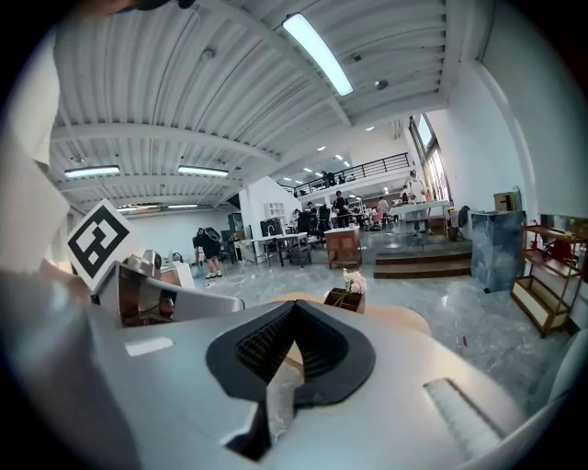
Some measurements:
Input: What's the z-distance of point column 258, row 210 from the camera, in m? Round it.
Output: 4.5 m
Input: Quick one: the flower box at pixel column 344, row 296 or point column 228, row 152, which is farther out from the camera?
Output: point column 228, row 152
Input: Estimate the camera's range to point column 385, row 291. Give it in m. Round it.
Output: 1.5 m
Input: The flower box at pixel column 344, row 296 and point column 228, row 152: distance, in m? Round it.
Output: 3.5 m
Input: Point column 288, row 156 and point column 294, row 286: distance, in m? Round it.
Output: 2.9 m
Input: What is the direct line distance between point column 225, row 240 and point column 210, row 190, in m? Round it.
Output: 1.9 m
